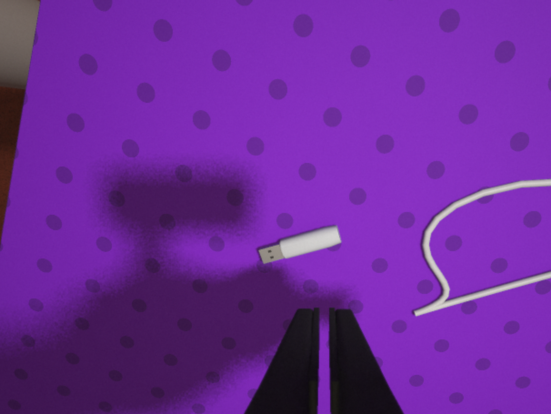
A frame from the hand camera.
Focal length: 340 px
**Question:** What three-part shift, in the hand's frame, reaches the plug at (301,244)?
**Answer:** Left by 1.2 cm, then up by 0.3 cm, then forward by 7.5 cm.

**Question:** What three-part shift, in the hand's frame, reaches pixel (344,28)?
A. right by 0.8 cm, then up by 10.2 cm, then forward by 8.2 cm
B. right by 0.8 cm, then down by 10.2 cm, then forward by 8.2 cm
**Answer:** A

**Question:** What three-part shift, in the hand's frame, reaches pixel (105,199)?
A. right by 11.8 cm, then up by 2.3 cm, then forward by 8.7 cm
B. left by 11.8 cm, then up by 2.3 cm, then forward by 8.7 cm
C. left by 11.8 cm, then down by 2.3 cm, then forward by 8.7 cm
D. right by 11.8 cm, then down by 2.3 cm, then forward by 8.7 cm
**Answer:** B

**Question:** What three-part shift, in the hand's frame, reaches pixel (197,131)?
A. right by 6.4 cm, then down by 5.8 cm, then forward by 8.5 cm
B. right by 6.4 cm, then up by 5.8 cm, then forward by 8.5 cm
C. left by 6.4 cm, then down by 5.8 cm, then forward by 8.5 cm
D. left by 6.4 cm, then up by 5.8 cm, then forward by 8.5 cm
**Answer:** D

